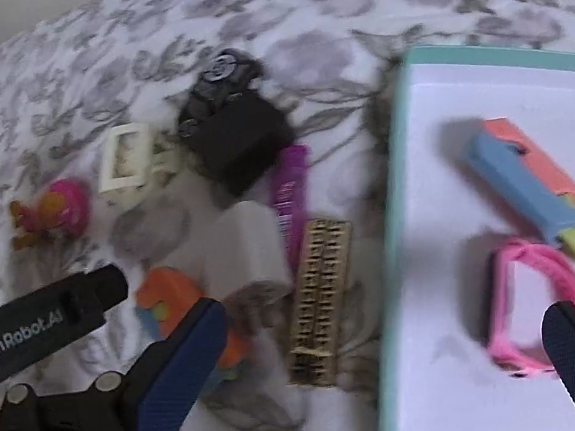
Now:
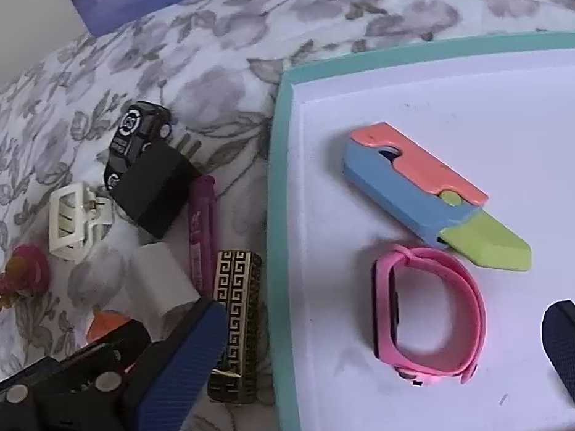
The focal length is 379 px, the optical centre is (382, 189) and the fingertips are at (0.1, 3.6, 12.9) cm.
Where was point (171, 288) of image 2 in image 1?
[263, 249]
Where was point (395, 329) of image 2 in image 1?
[507, 321]
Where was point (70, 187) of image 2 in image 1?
[130, 126]
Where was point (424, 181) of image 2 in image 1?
[548, 181]
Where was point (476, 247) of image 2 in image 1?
out of view
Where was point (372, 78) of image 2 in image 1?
[491, 73]
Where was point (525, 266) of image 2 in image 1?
out of view
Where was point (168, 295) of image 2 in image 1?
[260, 256]
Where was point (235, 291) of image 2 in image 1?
[327, 264]
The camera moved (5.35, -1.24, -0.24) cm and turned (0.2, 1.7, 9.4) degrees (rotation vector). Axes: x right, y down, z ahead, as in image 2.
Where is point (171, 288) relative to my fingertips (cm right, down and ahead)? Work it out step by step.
In image 1: (263, 249)
Lens distortion: too large to triangulate
Estimated depth ≈ 16.3 cm
Right of the camera ≈ -10.5 cm
Down from the camera ≈ 4.9 cm
From the fingertips = (right, down, depth) − fingertips = (-10.5, 4.9, 16.3) − (0.1, 3.6, 12.9) = (-10.6, 1.3, 3.4) cm
Between the fingers? no
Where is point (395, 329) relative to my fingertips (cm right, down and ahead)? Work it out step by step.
In image 1: (507, 321)
Lens distortion: too large to triangulate
Estimated depth ≈ 15.6 cm
Right of the camera ≈ 0.6 cm
Down from the camera ≈ 6.1 cm
From the fingertips = (right, down, depth) − fingertips = (0.6, 6.1, 15.6) − (0.1, 3.6, 12.9) = (0.5, 2.5, 2.7) cm
Between the fingers? no
